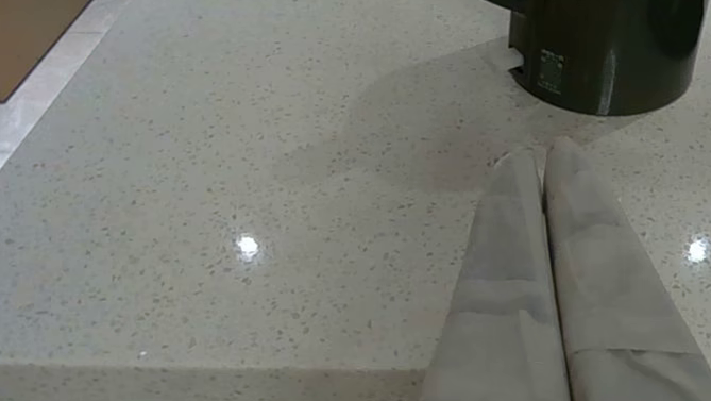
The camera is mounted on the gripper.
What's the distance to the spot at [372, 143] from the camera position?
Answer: Its depth is about 46.9cm.
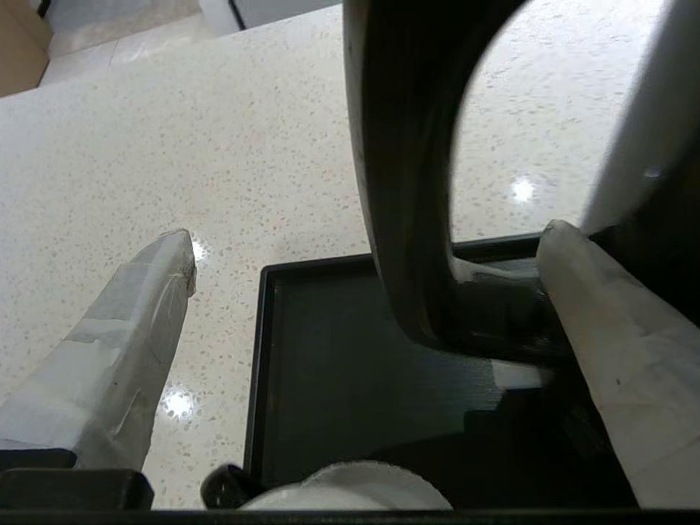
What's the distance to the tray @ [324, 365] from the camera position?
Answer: Its depth is about 28.3cm.
